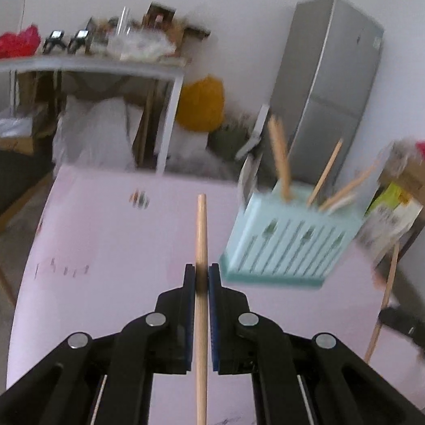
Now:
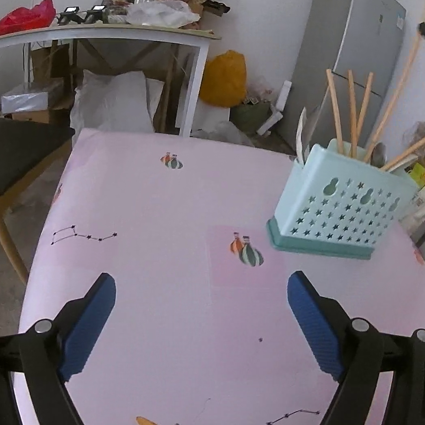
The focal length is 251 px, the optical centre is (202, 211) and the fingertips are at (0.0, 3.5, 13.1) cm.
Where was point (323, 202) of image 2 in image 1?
[265, 241]
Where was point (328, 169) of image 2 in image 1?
[267, 212]
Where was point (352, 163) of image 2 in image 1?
[290, 206]
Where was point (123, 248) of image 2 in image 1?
[94, 280]
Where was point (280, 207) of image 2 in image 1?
[229, 245]
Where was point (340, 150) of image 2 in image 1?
[282, 194]
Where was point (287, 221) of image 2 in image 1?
[233, 260]
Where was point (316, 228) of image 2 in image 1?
[261, 264]
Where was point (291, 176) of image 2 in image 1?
[237, 219]
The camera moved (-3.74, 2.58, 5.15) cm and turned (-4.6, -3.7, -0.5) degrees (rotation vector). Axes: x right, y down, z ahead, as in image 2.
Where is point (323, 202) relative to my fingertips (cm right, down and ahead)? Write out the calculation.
Same point in image 1: (265, 241)
Lens distortion: too large to triangulate
Depth by eye ≈ 27.6 cm
Right of the camera ≈ 14.5 cm
Down from the camera ≈ -1.1 cm
From the fingertips = (right, down, depth) - fingertips = (14.5, -1.1, 27.6) - (0.0, 3.5, 13.1) = (14.5, -4.6, 14.5) cm
Between the fingers? no
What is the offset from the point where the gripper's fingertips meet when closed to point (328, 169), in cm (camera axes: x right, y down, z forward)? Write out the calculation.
Same point in image 1: (267, 212)
Lens distortion: too large to triangulate
Depth by eye ≈ 24.5 cm
Right of the camera ≈ 13.7 cm
Down from the camera ≈ -4.6 cm
From the fingertips = (right, down, depth) - fingertips = (13.7, -4.6, 24.5) - (0.0, 3.5, 13.1) = (13.7, -8.1, 11.4) cm
Between the fingers? no
